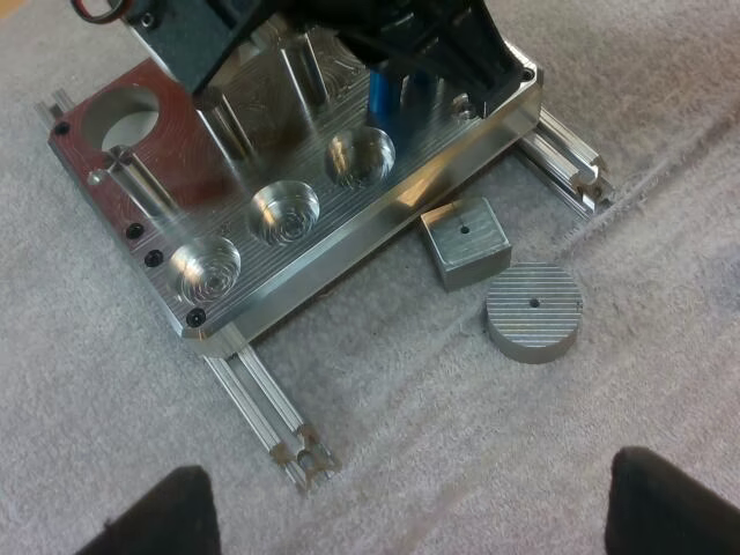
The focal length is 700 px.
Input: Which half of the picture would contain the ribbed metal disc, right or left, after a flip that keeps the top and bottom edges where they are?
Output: Left.
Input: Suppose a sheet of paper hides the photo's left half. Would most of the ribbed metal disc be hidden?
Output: No.
